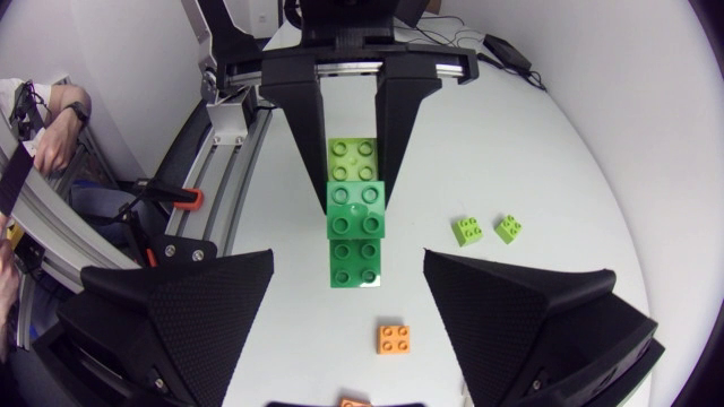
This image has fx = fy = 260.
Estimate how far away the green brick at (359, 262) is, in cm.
15.2
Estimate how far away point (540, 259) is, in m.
0.312
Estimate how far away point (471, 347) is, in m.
0.068
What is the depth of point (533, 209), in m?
0.369
